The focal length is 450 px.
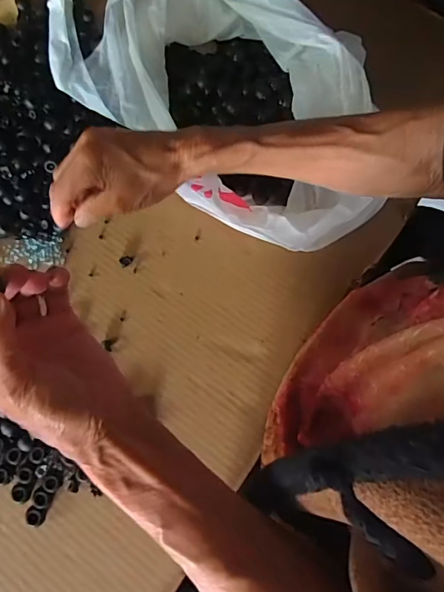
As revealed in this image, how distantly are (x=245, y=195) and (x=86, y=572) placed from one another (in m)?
0.343

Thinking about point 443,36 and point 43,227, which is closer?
point 43,227

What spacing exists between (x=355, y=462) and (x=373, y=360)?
0.345 ft

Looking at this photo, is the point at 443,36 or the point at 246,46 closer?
the point at 246,46

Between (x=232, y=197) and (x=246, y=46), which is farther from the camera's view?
(x=246, y=46)

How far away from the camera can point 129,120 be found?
15.92 inches

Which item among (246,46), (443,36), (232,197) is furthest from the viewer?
(443,36)

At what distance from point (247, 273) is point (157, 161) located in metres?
0.154

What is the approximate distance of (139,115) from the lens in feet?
1.321

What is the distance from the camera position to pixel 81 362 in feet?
0.898

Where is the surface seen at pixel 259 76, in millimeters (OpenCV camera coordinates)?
(35, -225, 442)

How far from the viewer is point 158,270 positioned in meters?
0.416

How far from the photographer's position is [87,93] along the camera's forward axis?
1.289ft

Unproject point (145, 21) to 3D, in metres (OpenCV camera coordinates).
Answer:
(-0.077, -0.273, 0.410)

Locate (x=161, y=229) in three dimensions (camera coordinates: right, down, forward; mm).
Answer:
(-62, -67, 422)

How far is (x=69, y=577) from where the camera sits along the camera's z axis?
356 millimetres

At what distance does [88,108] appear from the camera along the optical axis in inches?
16.00

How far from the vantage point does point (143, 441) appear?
27.5cm

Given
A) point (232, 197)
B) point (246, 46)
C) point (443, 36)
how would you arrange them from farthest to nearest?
point (443, 36) → point (246, 46) → point (232, 197)

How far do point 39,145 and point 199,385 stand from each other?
269mm

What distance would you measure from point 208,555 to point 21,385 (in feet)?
0.471

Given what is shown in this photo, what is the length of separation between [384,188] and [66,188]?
0.245 metres

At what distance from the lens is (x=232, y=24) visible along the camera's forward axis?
0.437m
